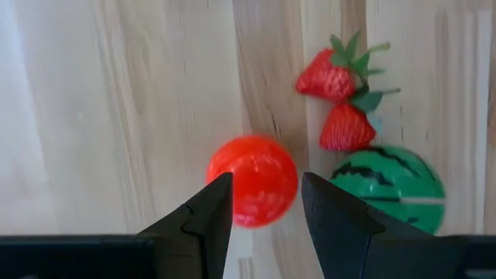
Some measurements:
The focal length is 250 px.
Prompt: For the next grasp on the small watermelon at (x=383, y=173), shift left or shift right? Tell me briefly.
Response: Hmm, right.

Prompt: Side offset from my fingertips to the red tomato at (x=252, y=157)? Tell me briefly.
Response: Roughly 0.9 cm to the left for the red tomato.

Prompt: The red tomato is how far from the camera? Tell me briefly.
Response: Maybe 13.9 cm.

